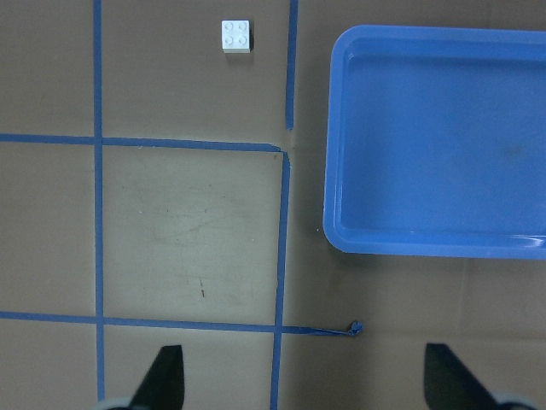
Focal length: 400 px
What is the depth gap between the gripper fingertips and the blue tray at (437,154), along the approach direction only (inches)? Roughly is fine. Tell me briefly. 14 in more.
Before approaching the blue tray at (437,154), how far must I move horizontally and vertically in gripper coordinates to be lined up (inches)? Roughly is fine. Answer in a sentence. It's 7 in to the right and 3 in up.
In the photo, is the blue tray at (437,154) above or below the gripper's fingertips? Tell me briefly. In the photo, the blue tray at (437,154) is above the gripper's fingertips.
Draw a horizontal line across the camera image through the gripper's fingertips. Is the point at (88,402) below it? Yes.
